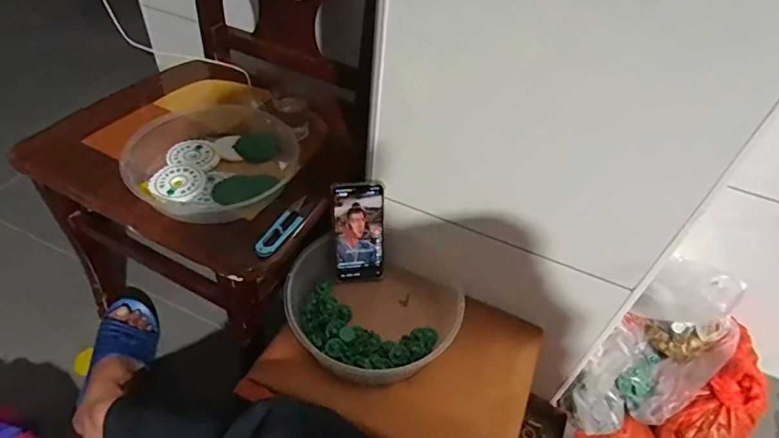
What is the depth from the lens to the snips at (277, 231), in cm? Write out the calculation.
Opposite edges: (254, 249), (306, 197)
Actual span across the view ≈ 9.5 cm
Span in the image = √((306 - 254)² + (249 - 197)²) = 74 px
Focal length ≈ 480 px
Depth = focal length · actual span / span in the image = 480 · 9.5 / 74 = 61.6 cm
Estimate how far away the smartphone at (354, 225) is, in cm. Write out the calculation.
Opposite edges: (357, 182), (359, 279)
Actual span across the view ≈ 14.4 cm
Span in the image = √((359 - 357)² + (279 - 182)²) = 97 px
Depth = focal length · actual span / span in the image = 480 · 14.4 / 97 = 71.3 cm
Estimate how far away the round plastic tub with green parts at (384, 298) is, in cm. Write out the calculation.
Opposite edges: (287, 275), (447, 348)
Actual span across the view ≈ 25.2 cm
Span in the image = √((447 - 287)² + (348 - 275)²) = 176 px
Depth = focal length · actual span / span in the image = 480 · 25.2 / 176 = 68.7 cm
